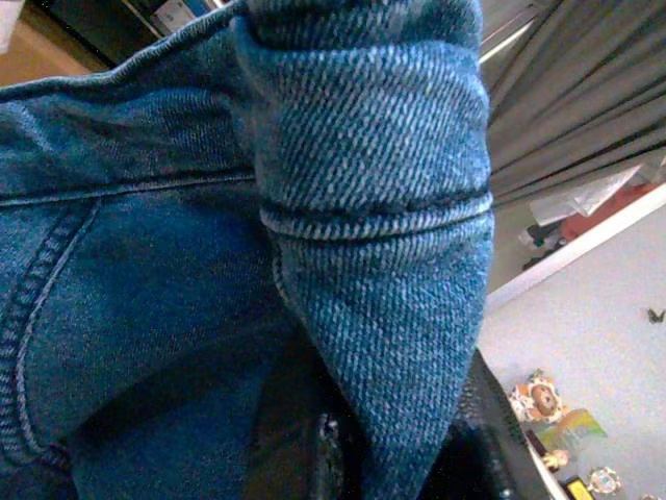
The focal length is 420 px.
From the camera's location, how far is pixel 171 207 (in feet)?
0.332

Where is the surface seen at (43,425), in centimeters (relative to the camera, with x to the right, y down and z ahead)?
(-8.2, 5.1, 11.8)

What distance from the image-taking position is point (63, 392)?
0.385 ft

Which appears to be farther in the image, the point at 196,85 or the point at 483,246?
the point at 196,85

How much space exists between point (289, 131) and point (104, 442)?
0.109 metres

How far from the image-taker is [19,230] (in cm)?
11.5

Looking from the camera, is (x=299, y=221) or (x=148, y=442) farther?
(x=148, y=442)

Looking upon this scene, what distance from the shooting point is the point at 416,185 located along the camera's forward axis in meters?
0.059

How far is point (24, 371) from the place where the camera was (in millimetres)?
113

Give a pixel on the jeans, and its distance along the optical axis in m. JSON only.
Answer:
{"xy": [374, 241], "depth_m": 0.057}

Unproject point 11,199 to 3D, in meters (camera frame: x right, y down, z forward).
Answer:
(-0.090, -0.013, 0.118)

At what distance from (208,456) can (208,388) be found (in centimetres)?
1.8

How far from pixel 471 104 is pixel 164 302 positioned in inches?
3.26

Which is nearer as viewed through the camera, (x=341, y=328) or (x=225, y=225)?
(x=341, y=328)

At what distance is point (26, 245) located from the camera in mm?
113

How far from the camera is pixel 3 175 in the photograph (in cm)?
11.6

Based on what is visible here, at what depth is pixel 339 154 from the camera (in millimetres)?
58
